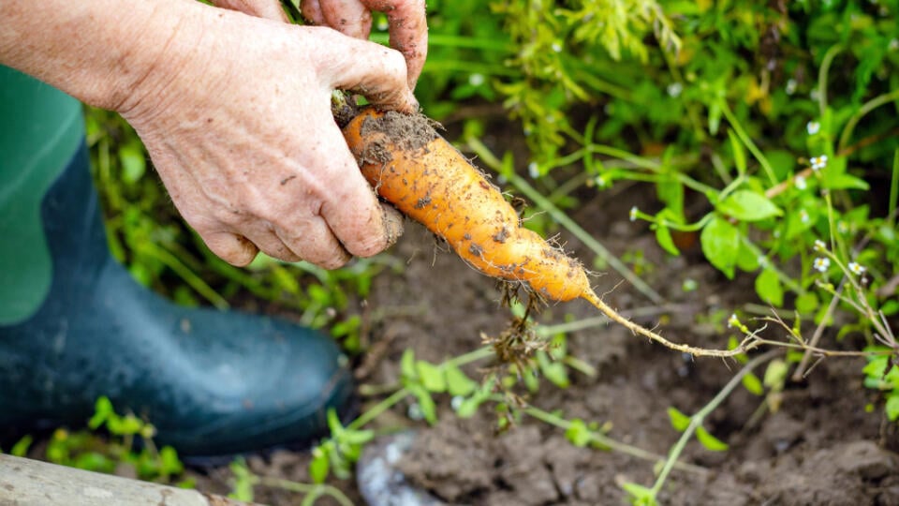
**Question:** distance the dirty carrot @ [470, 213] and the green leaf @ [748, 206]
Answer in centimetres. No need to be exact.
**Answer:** 16 centimetres

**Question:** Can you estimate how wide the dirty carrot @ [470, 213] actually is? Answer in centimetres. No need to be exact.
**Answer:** 4 centimetres

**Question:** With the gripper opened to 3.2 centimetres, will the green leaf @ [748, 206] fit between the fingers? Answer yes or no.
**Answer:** yes

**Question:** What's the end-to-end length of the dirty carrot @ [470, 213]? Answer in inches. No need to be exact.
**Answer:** 10 inches

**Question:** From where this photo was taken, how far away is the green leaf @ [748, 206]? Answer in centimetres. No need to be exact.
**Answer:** 67 centimetres

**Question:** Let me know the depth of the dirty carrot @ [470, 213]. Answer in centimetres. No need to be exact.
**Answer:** 67 centimetres

